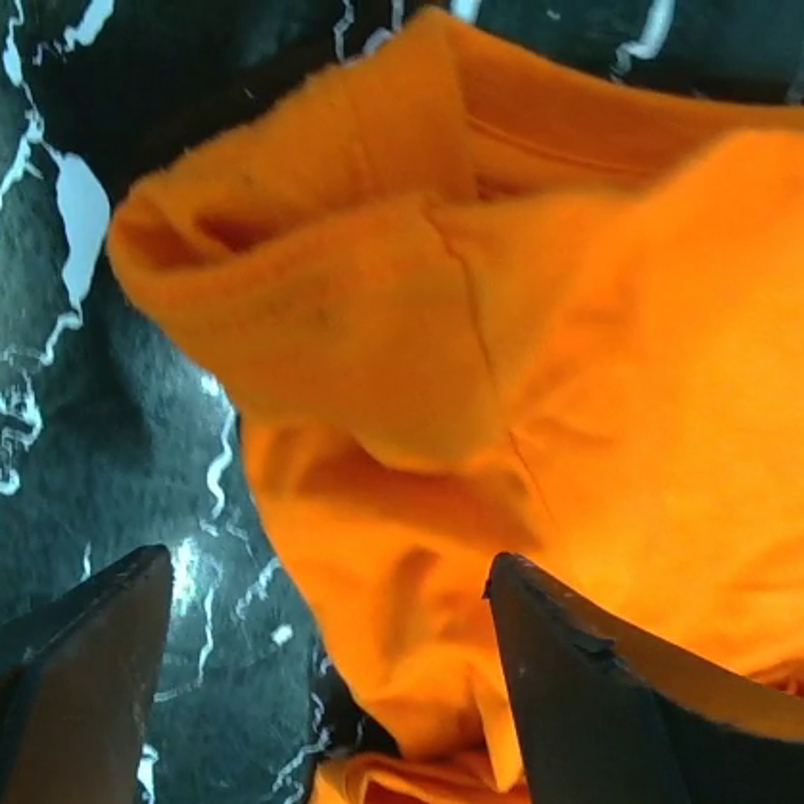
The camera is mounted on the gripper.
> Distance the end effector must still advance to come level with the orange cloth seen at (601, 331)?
1.1 inches
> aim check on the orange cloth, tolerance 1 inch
Nope
